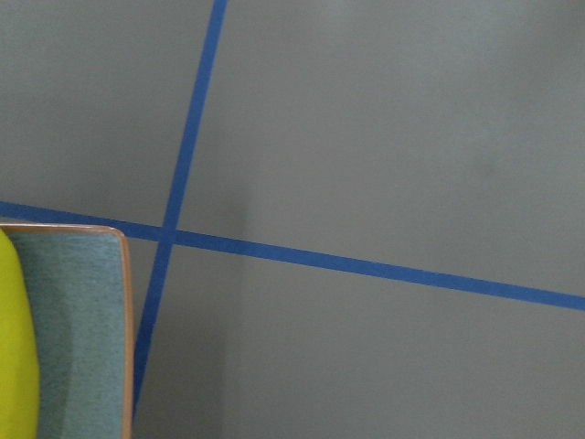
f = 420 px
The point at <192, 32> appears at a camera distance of 31.6 centimeters.
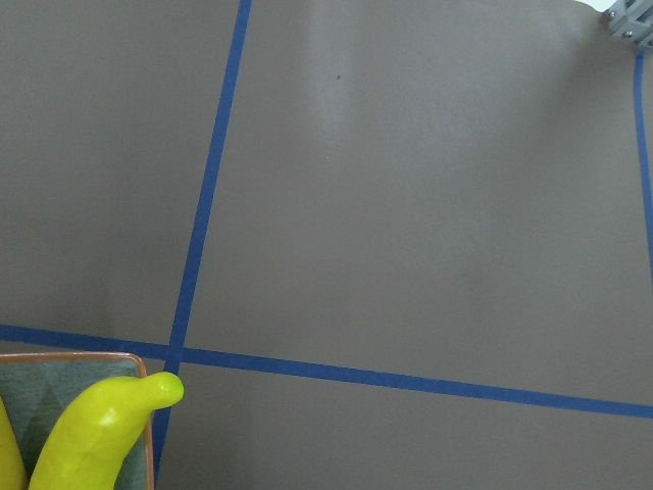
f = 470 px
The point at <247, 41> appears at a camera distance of 40.3 centimeters.
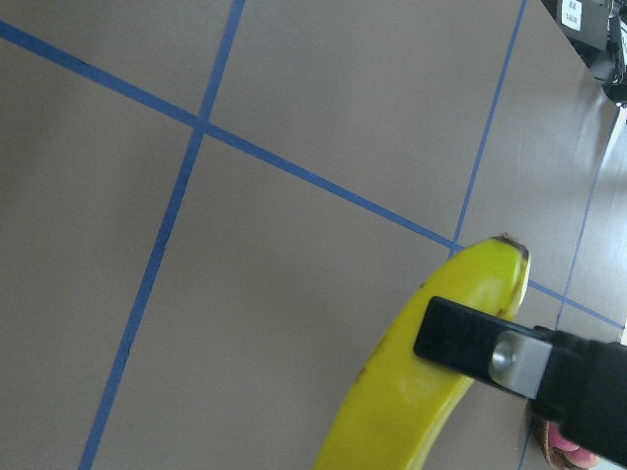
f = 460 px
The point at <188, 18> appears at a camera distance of 36.3 centimeters.
